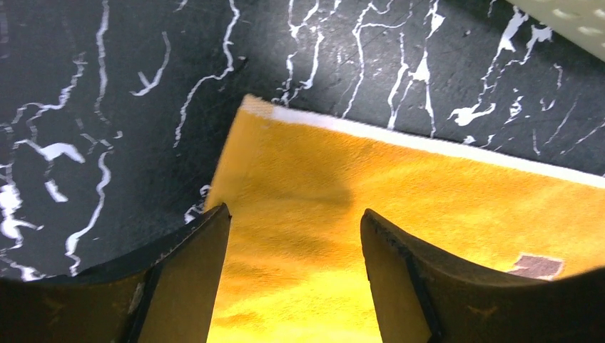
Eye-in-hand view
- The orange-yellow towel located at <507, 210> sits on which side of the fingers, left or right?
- right
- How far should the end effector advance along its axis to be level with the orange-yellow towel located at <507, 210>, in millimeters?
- 17 millimetres
